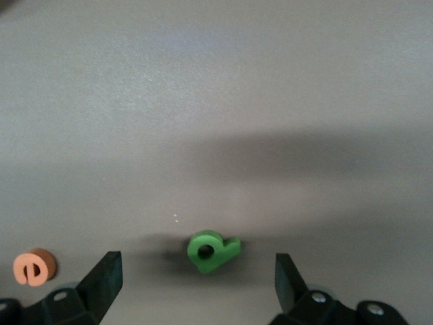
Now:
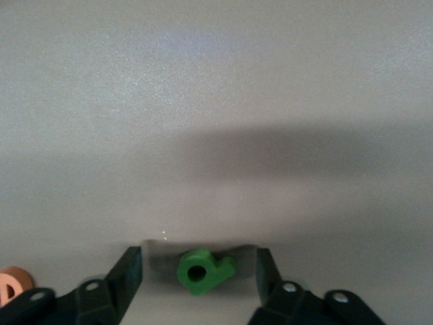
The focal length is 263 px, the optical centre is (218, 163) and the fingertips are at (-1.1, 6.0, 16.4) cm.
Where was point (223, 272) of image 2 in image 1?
[230, 250]
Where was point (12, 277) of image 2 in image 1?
[38, 257]
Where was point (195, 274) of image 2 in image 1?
[204, 253]
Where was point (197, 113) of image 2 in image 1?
[206, 107]
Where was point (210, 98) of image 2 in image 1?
[217, 92]
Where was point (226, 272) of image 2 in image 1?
[233, 250]
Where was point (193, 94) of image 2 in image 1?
[202, 89]
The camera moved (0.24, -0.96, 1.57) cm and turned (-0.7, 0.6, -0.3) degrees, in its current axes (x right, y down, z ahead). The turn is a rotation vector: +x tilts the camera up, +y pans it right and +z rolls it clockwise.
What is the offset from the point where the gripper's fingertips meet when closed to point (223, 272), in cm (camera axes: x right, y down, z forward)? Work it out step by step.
Match in image 1: (230, 250)
Lens distortion: small
With the camera's turn undone = (230, 250) rotated by (0.7, -0.6, 0.3) degrees = (227, 246)
Parallax in y = 246 - 272 = -26 px
Pixels from centre = 246 - 163 = 83 px
Depth = (focal length * move down - pixels from centre * move ahead) / parallax = (263 * (-0.96) - 83 * 1.57) / (-26) = (-252.48 - 130.31) / (-26) = -382.79 / (-26) = 14.7 cm
Right of the camera = (x - centre x) * depth / focal length = (223 - 218) * 14.7 / 263 = 0.3 cm
Down from the camera = (y - centre y) * depth / focal length = (272 - 163) * 14.7 / 263 = 6.1 cm
From the fingertips = (right, down, depth) - fingertips = (0.3, 6.1, 14.7) - (-1.1, 6.0, 16.4) = (1.4, 0.1, -1.7) cm
Between the fingers? yes
